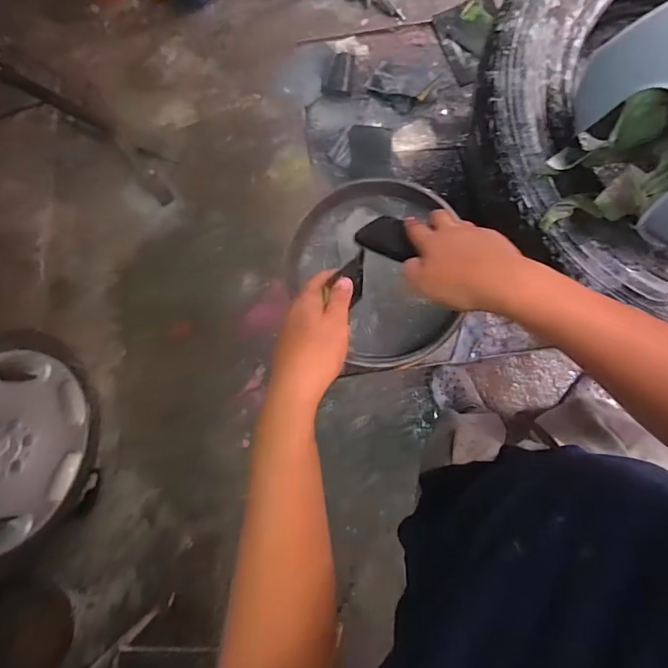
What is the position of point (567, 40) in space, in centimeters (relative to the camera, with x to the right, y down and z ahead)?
(30.1, -37.9, 51.8)

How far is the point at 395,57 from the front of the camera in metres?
0.776

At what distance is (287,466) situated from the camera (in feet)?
1.335

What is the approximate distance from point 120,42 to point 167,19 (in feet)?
0.635

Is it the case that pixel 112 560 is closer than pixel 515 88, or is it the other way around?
pixel 515 88

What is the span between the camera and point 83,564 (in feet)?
5.555

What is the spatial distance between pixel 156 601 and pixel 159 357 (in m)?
0.751

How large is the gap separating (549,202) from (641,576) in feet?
1.301

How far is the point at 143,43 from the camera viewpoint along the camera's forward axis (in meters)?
1.654

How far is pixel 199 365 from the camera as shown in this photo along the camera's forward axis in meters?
1.691

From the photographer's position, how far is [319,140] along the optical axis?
795mm

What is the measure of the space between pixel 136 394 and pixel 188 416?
0.181m

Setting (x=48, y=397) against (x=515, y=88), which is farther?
(x=48, y=397)

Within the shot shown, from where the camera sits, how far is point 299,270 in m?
0.594

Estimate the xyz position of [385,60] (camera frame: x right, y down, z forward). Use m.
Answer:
(0.095, -0.500, 0.777)

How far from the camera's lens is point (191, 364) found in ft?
5.534

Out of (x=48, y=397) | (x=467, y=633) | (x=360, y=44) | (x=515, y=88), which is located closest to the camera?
(x=467, y=633)

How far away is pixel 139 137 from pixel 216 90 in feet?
1.029

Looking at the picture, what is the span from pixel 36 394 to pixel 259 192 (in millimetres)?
876

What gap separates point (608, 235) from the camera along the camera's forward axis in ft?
1.644

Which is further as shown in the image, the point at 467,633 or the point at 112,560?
the point at 112,560

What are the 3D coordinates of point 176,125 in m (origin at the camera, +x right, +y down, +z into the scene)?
(-0.539, -0.731, 1.595)

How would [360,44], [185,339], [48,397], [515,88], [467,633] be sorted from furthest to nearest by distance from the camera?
[185,339]
[48,397]
[360,44]
[515,88]
[467,633]
